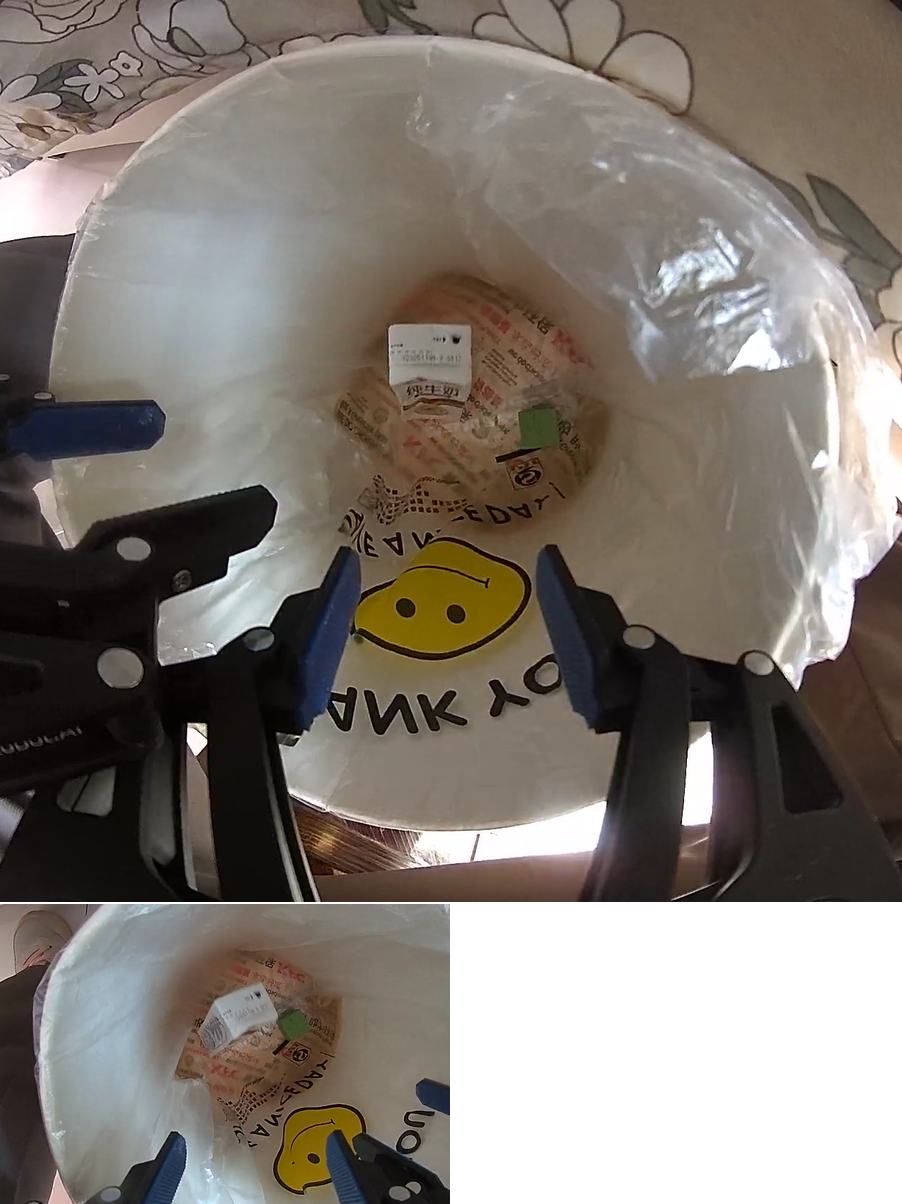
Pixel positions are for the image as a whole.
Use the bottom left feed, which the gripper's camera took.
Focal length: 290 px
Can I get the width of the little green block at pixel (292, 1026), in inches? about 1.5 in
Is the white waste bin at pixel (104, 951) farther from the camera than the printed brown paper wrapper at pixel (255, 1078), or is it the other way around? the printed brown paper wrapper
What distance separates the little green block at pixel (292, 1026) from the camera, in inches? about 14.2 in
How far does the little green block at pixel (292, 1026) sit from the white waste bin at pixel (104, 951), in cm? about 30.1 cm
